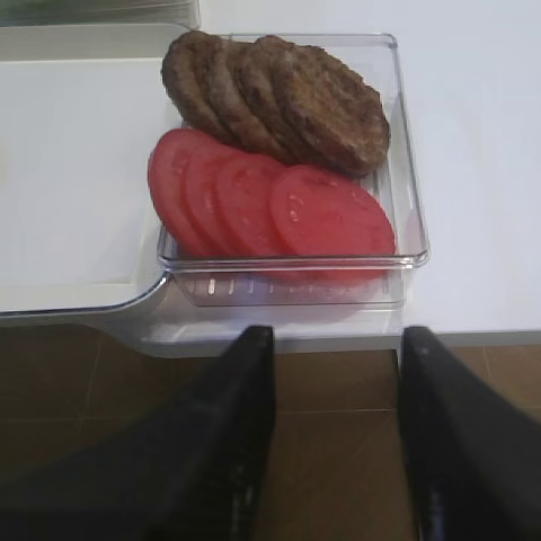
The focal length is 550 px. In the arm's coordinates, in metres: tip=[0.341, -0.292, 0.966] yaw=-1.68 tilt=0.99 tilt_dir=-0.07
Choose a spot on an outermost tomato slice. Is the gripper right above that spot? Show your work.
Outermost tomato slice: at (177, 147)
Going straight down, the gripper lands at: (356, 504)
Error right in the picture ~ -0.088 m
Error up in the picture ~ 0.162 m
Picture right, in the arm's axes = (cos(yaw), sin(yaw)) = (cos(-1.68), sin(-1.68)) = (-0.109, -0.994)
Picture up, in the arm's axes = (-sin(yaw), cos(yaw)) = (0.994, -0.109)
Move = error right * picture right + error up * picture up = -0.088 * (-0.109, -0.994) + 0.162 * (0.994, -0.109) = (0.171, 0.070) m
Target = tip + move = (0.341, -0.292) + (0.171, 0.070) = (0.512, -0.222) m
Distance to move = sqrt(0.171**2 + 0.070**2) = 0.185 m
Lined up (within 0.02 m)? 0.185 >= 0.02, so no
